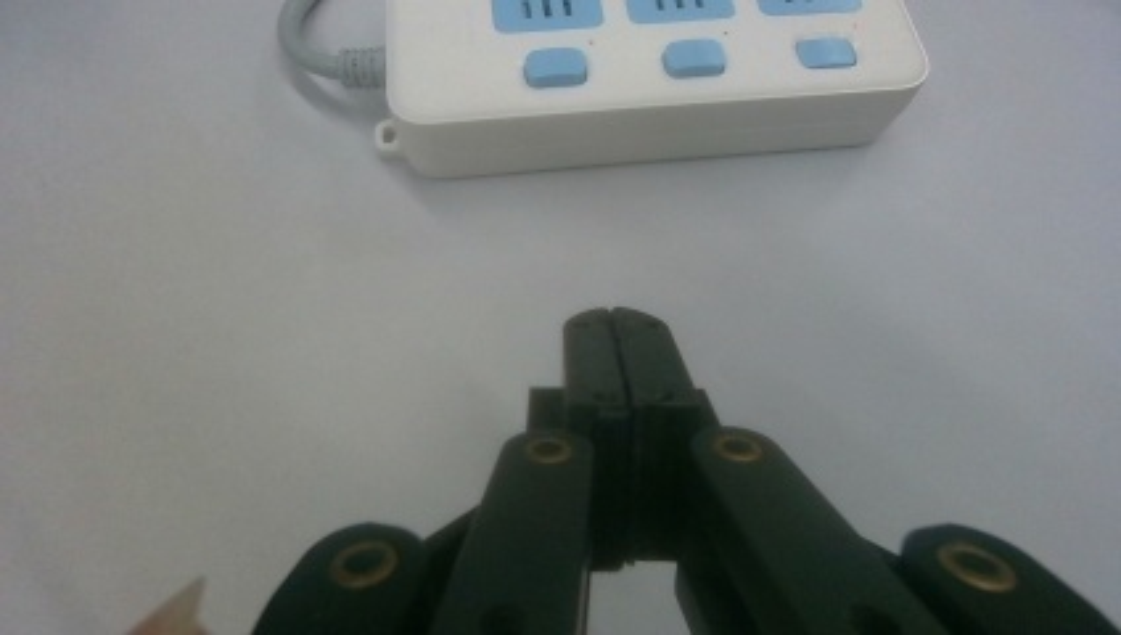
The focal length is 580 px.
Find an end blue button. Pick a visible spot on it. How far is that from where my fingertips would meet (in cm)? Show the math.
Where the fingertips would meet: at (605, 350), depth: about 11.2 cm
End blue button: at (553, 64), depth: about 16.7 cm
Ahead = object depth - fingertip depth = 16.7 - 11.2 = 5.5 cm
Right of the fingertips: about -1.0 cm
Down from the fingertips: about -8.0 cm
Total distance = sqrt(ahead^2 + right^2 + down^2) = sqrt(5.5^2 + (-1.0)^2 + (-8.0)^2) = 9.8 cm
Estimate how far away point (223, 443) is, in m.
0.16
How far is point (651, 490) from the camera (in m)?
0.08
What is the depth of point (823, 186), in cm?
19.4
